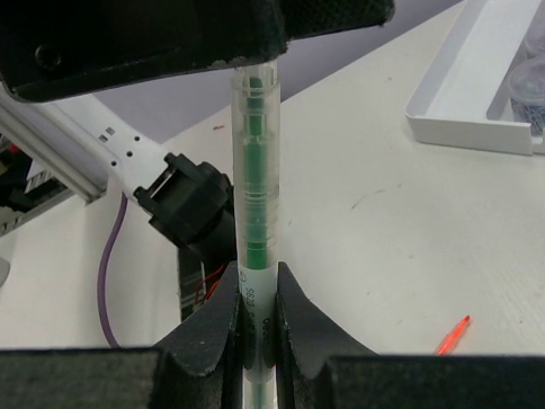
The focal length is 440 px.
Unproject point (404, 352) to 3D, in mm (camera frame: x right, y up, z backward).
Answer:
(116, -129, -388)

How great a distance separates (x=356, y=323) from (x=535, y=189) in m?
0.212

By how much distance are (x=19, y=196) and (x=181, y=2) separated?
1.947 metres

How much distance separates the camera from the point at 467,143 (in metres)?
0.477

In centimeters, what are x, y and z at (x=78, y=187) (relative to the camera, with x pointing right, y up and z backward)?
(-34.4, 3.0, -77.6)

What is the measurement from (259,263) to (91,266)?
2.082 feet

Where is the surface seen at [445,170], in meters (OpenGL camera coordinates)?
(0.187, 0.036, -0.480)

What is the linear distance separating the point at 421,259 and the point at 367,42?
1.359ft

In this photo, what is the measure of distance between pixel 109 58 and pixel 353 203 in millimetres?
445

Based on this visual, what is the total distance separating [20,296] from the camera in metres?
0.720

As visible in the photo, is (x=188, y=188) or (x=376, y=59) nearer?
(x=188, y=188)

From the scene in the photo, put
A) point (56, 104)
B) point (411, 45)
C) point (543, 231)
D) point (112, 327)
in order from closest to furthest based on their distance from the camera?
point (543, 231)
point (56, 104)
point (112, 327)
point (411, 45)

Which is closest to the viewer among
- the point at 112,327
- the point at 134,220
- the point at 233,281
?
the point at 233,281

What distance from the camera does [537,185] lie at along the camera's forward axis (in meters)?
0.421

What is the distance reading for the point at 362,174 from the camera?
53.3 cm

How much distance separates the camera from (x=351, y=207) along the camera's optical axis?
0.511 metres

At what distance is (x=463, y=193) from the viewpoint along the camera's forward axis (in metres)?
0.454

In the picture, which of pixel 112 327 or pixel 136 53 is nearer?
pixel 136 53

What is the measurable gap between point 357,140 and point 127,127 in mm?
285

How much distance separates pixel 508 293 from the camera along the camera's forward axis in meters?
0.375

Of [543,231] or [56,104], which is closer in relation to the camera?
[543,231]

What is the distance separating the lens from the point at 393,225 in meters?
0.471

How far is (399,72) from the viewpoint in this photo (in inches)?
24.07
